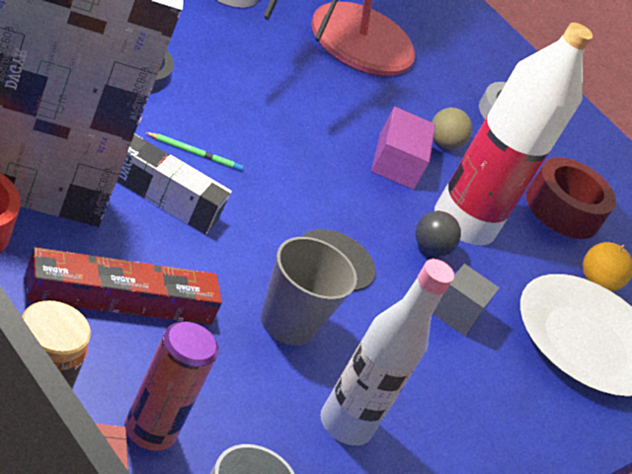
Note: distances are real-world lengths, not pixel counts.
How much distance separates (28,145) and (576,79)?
638 millimetres

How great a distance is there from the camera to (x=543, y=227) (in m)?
1.853

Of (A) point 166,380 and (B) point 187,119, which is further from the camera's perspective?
(B) point 187,119

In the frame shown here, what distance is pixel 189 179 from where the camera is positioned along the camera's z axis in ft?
5.140

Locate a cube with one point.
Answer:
[465, 299]

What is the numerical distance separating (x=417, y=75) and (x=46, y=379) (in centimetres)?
115.8

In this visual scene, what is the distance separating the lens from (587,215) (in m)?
1.834

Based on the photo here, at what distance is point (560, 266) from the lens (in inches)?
70.96

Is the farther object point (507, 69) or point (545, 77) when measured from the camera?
point (507, 69)

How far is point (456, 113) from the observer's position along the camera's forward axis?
6.139ft

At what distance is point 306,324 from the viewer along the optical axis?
4.838 feet

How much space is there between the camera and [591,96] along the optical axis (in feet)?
11.953

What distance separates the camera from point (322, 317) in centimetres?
147.2

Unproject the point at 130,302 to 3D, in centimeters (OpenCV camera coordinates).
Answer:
(-19.2, 6.8, 143.3)

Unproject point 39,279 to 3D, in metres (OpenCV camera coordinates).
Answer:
(-0.277, 0.043, 1.386)

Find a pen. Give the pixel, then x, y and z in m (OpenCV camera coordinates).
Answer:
[197,151], at (-0.144, -0.104, 1.678)

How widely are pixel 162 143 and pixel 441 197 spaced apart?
367 millimetres

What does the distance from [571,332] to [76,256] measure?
0.633 metres

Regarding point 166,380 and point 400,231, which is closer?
point 166,380
